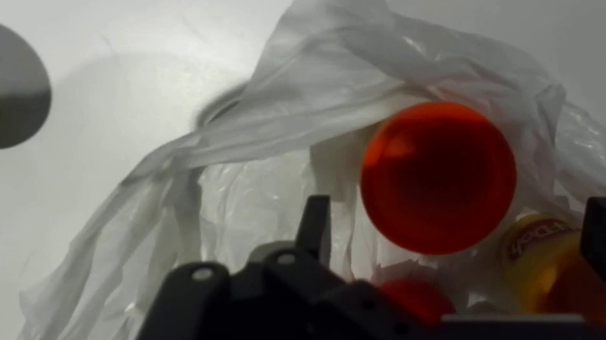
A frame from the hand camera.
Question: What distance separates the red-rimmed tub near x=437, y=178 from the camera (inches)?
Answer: Roughly 6.3 inches from the viewpoint.

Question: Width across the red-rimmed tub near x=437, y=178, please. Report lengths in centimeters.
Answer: About 5.1 centimeters, judging by the image.

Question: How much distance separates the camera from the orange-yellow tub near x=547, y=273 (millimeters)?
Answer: 174 millimeters.

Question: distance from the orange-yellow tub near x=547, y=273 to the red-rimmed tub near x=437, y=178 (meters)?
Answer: 0.058 meters or so.

